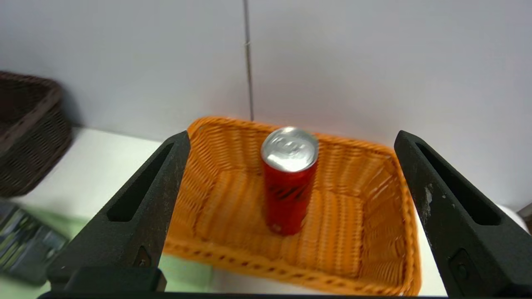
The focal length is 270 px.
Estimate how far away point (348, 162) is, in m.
0.372
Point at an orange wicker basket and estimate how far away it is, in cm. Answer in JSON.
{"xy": [351, 254], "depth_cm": 34.0}
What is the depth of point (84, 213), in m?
0.385
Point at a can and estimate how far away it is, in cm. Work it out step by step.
Location: (289, 150)
Edges: (264, 180), (313, 180)
Span in the image = 313 - 264 = 49 px
Physical span ≈ 4.9 cm
Distance = focal length * physical span / span in the image = 270 * 4.9 / 49 = 27.0 cm
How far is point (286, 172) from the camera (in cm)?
24.4
